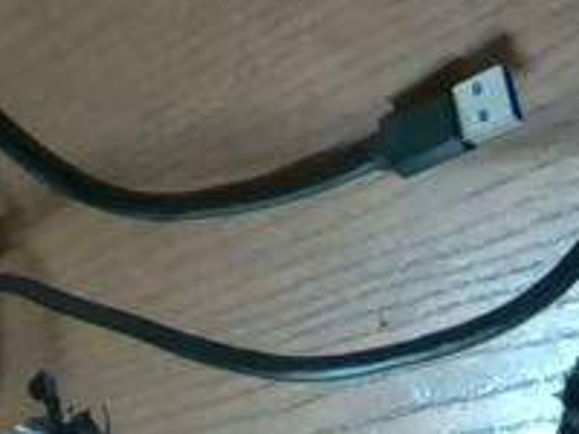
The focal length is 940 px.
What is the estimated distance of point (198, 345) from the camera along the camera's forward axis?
238 mm

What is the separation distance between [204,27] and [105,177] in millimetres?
47

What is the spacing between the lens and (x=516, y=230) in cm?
20.1

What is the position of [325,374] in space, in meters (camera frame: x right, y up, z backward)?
(0.009, -0.037, -0.227)

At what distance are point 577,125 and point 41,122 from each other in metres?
0.13

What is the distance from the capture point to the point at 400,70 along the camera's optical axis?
7.91 inches

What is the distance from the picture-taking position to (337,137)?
8.28 inches

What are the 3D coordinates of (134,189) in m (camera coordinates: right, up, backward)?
(-0.038, 0.007, -0.234)

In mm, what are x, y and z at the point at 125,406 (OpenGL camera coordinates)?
(-43, -49, -252)

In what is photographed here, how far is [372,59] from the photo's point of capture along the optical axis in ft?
0.67

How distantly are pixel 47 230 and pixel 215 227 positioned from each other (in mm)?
49

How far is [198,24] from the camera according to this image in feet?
0.71

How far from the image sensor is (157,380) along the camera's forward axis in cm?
24.6

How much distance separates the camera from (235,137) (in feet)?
0.72

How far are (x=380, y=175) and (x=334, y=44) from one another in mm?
31

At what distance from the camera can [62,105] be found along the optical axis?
236 millimetres
